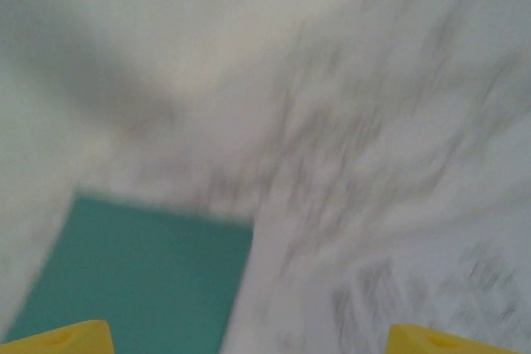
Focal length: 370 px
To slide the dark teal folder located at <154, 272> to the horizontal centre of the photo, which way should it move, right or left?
right
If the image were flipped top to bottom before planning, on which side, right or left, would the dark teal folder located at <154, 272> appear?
left
